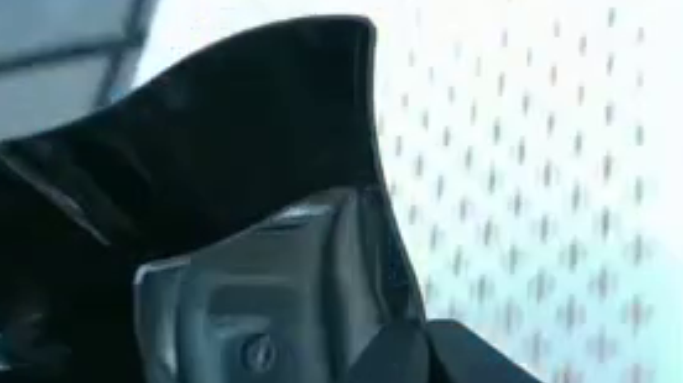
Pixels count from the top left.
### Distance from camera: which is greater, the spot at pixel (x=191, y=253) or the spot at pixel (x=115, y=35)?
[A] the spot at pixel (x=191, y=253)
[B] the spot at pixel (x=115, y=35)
[B]

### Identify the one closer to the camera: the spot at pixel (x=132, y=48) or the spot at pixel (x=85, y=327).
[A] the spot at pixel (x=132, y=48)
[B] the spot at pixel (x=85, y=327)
[B]

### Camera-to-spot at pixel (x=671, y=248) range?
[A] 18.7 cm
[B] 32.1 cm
[A]

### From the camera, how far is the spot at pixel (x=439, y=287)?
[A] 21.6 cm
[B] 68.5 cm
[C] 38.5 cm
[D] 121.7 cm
[A]

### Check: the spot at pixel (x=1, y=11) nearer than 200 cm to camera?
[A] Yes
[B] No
[B]

